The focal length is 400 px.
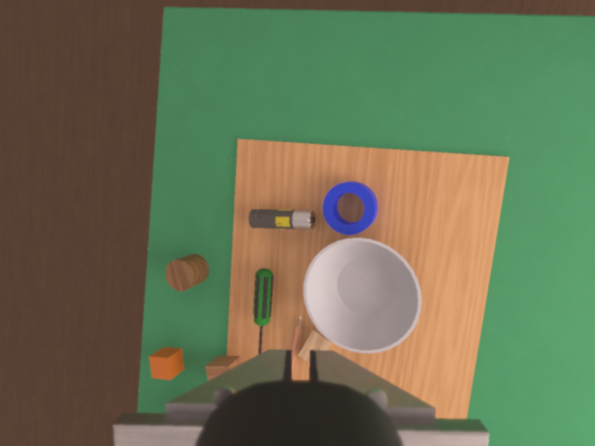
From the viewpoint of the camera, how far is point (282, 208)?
44.1cm

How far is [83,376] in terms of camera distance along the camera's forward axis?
4.923 ft

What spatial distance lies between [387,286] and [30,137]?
151.1 cm

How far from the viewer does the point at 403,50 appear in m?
0.379

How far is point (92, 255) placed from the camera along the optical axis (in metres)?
1.403

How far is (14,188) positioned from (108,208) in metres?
0.450

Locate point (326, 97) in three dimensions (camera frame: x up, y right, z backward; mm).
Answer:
(129, 30, -410)

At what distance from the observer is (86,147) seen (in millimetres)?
1347

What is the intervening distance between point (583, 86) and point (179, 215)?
0.428 metres

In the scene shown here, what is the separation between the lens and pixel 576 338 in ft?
1.184

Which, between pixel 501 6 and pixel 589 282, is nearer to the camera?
pixel 589 282

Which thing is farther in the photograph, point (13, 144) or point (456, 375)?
point (13, 144)

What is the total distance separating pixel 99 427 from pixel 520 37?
1.758 metres

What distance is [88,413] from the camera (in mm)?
1516

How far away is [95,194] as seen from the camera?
1362 millimetres

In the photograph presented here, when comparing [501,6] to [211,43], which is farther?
[501,6]

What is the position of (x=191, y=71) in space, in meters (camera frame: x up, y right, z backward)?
(0.175, -0.123, -0.460)
